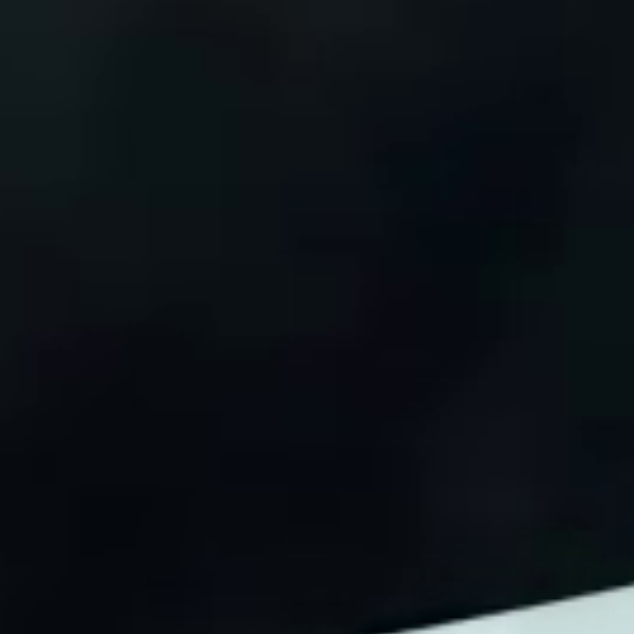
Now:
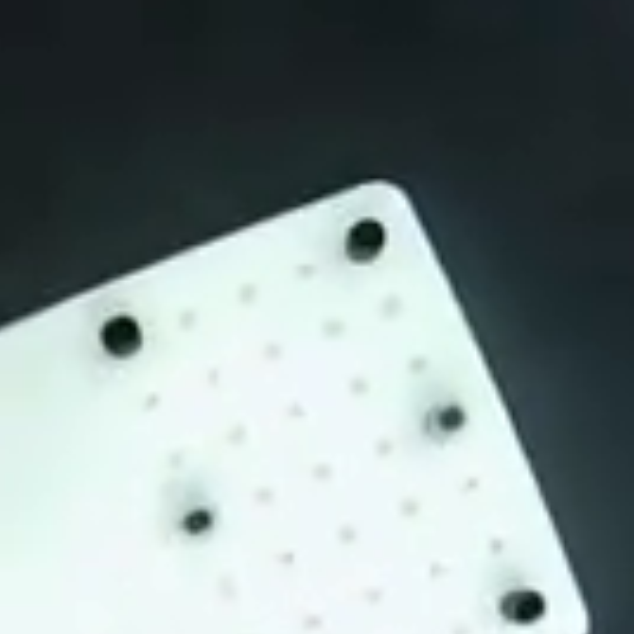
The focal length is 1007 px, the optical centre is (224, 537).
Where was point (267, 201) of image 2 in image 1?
[522, 552]
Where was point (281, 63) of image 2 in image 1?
[603, 240]
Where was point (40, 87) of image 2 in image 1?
[119, 214]
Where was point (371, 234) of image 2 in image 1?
out of view
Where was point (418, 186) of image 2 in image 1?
out of view
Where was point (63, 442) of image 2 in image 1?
out of view
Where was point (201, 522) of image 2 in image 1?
out of view
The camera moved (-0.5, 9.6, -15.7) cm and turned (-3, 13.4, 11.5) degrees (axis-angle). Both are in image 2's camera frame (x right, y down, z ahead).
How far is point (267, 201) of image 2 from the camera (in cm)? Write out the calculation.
Same point in image 1: (522, 552)
Lens distortion: too large to triangulate
Estimated depth ≈ 30.7 cm
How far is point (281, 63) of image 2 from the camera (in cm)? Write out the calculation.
Same point in image 1: (603, 240)
Lens distortion: too large to triangulate
Estimated depth ≈ 31.0 cm
